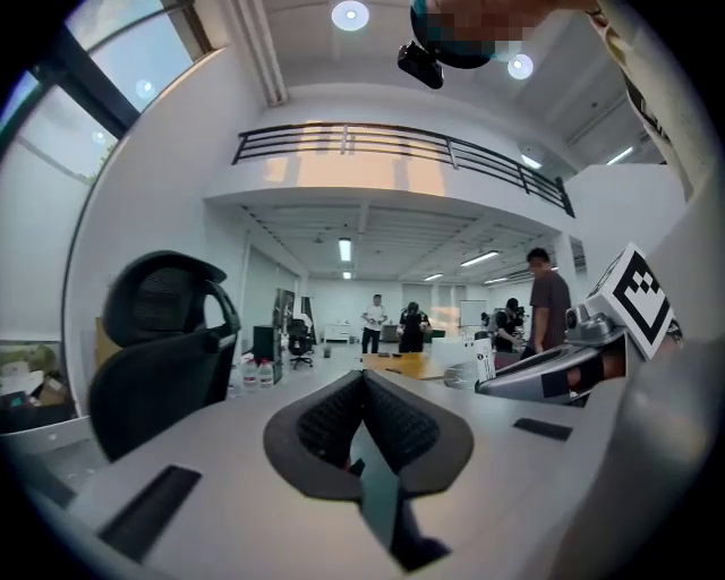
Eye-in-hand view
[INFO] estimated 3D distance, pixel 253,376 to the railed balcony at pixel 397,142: 14.3 ft.
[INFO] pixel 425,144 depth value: 6.6 ft.
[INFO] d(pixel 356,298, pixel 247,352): 13.8 ft.
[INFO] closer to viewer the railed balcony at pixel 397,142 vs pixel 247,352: The railed balcony at pixel 397,142.
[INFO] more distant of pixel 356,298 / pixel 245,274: Pixel 356,298.
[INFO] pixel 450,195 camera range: 5.7 ft.
